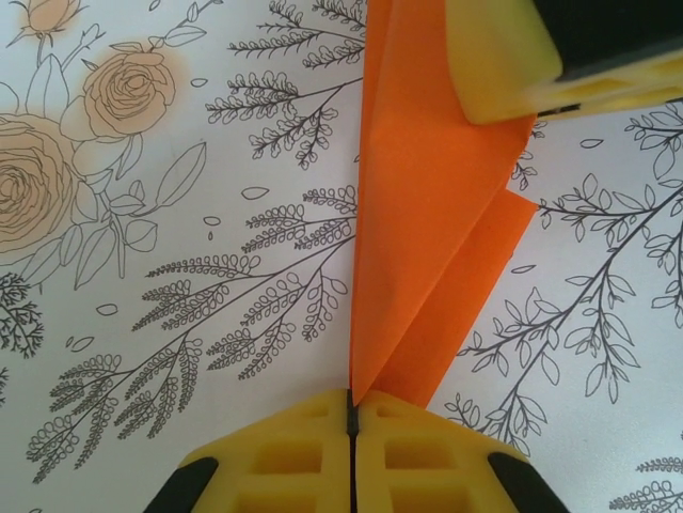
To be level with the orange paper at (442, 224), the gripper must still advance 16 mm.
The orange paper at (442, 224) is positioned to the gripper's right.
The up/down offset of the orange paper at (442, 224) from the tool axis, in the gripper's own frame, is 38 mm up.
